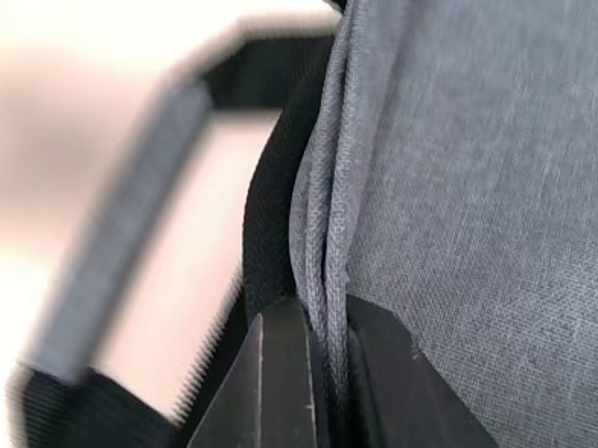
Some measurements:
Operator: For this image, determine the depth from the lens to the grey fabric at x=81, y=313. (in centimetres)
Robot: About 15.0 centimetres from the camera.
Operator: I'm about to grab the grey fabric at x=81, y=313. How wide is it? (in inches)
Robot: My estimate is 0.5 inches.
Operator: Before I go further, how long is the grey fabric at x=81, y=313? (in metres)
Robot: I'd guess 0.087 metres.
